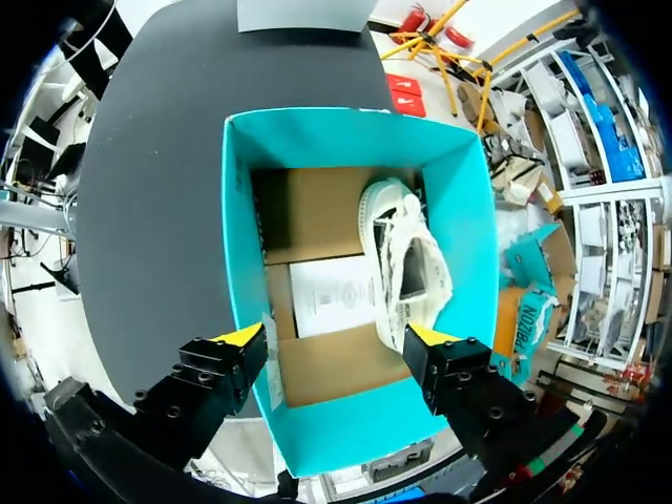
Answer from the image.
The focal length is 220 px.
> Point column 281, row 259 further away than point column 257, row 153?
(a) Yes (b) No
a
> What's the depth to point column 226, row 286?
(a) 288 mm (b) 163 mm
a
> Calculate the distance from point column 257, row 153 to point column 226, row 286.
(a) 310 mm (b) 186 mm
b
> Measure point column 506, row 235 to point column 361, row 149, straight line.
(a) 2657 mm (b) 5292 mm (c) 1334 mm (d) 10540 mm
c
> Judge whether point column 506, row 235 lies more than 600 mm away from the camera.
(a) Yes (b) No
a
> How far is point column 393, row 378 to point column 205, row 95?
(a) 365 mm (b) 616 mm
b
